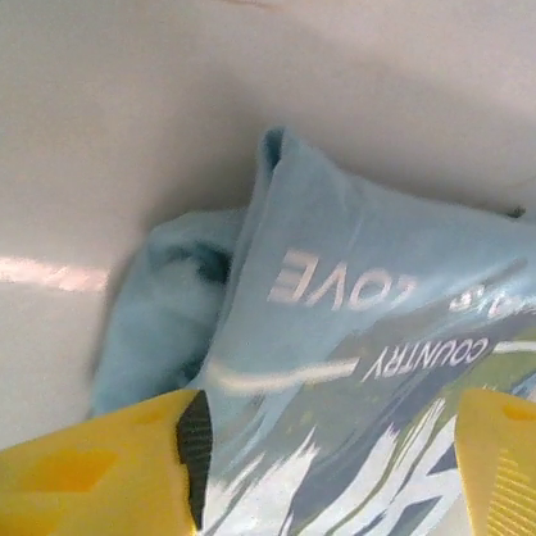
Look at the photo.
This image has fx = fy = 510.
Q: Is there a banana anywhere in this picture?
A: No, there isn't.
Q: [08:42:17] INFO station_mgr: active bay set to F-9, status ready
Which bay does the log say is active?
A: F-9
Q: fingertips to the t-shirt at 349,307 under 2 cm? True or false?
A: False.
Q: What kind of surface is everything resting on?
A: A smooth, pale, shiny surface
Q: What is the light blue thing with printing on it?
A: It is a piece of fabric that looks like a printed t-shirt.
